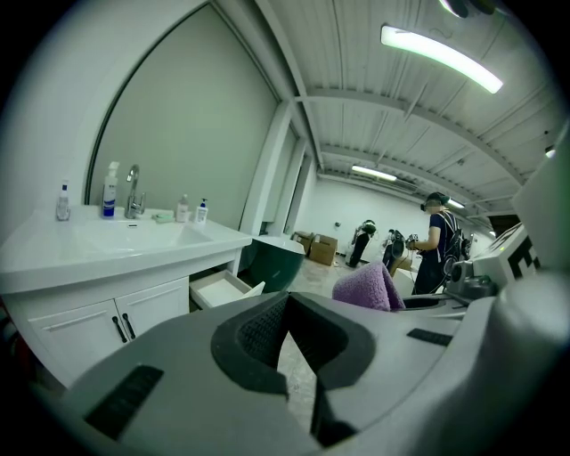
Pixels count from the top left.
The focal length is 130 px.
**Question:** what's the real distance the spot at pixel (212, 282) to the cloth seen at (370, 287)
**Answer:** 2.5 feet

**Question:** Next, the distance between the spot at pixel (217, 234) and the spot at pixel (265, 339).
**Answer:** 2.3 feet

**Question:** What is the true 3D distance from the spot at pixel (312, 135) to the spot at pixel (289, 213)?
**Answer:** 6.3 feet

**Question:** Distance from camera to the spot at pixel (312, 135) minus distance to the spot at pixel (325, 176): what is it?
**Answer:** -5.1 feet

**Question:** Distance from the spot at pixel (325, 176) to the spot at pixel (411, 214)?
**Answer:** 10.3 feet

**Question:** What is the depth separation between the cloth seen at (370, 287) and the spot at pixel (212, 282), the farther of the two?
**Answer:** 1.8 feet

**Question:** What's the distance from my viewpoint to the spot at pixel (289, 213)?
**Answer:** 11.1 feet

